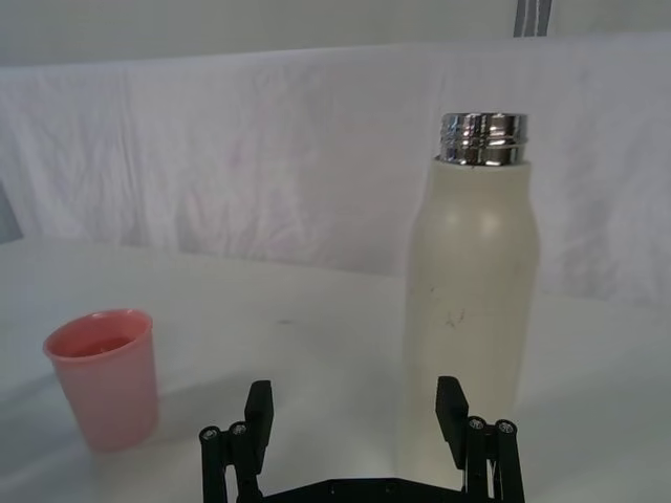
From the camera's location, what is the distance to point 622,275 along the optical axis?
54.6 centimetres

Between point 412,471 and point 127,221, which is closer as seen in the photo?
point 412,471

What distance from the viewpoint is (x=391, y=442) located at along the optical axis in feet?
0.978

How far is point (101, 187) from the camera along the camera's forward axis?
786mm

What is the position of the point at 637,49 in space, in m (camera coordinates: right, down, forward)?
(0.342, -0.239, 0.469)

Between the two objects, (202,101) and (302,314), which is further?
(202,101)

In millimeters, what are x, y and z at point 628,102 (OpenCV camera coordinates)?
(343, -185, 485)

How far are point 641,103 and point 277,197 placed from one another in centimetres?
50.1

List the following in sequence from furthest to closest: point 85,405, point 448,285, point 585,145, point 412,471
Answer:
point 585,145
point 85,405
point 412,471
point 448,285

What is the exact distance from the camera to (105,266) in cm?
64.1

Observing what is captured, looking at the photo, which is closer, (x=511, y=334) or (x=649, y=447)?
(x=511, y=334)

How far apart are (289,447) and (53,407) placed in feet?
0.678

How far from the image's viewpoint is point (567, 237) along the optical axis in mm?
553

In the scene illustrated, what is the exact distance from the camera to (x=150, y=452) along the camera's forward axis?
29.4 cm

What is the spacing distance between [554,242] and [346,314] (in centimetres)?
30.8

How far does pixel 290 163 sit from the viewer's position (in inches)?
25.30

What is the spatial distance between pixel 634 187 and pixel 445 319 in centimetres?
45.7

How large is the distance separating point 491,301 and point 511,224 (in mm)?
37

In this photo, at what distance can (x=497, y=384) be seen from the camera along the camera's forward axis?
0.703 ft

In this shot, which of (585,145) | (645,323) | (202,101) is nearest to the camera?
(645,323)

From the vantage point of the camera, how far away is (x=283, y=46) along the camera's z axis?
0.839m

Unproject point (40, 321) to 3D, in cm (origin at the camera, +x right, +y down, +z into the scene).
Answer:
(-35.0, 7.4, 47.9)

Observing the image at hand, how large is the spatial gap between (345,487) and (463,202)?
0.128 metres
